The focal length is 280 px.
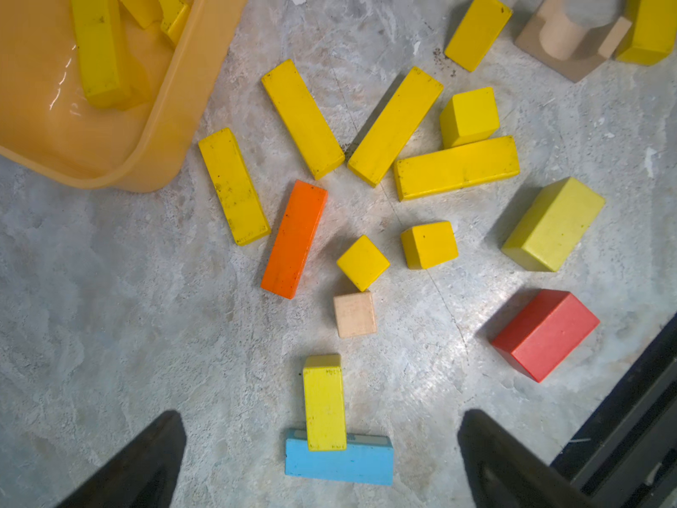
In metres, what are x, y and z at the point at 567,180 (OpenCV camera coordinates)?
(0.161, -0.048, 0.212)

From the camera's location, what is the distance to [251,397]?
238 mm

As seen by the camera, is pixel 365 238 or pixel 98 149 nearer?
pixel 365 238

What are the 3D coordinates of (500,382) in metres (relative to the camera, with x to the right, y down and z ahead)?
(0.129, 0.097, 0.236)

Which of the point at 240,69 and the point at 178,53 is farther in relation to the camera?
the point at 240,69

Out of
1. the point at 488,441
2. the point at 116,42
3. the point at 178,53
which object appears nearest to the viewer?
the point at 488,441

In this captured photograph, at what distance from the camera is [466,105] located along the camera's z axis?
0.709 feet

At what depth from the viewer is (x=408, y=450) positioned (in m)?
0.235

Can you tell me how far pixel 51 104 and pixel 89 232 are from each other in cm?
11.3

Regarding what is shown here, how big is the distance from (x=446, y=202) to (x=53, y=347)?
37.1 centimetres

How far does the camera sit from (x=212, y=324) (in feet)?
0.793

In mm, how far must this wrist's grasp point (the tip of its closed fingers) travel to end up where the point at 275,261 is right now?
149

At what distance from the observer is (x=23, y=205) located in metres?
0.249

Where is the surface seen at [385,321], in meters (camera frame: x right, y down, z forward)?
(0.038, 0.053, 0.239)

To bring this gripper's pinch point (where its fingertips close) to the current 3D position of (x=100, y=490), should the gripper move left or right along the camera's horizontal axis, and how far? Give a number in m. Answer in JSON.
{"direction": "left", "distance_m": 0.046}

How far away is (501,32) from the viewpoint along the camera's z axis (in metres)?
0.246

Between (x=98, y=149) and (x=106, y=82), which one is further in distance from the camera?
(x=98, y=149)

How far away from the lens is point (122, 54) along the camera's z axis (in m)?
0.214

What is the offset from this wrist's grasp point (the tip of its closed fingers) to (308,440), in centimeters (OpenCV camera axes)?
(-1.7, 7.7, 11.3)

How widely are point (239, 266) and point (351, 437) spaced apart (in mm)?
162

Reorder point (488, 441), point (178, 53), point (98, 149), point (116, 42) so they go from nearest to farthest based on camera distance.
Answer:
point (488, 441)
point (178, 53)
point (116, 42)
point (98, 149)

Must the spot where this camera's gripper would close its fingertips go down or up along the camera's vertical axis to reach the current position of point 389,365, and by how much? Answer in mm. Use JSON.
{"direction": "down", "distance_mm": 35}

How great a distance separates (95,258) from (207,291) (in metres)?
0.110

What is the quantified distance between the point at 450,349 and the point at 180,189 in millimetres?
265

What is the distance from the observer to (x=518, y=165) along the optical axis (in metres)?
0.228

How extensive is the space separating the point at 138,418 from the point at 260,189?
0.715 ft

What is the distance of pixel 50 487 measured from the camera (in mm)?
239
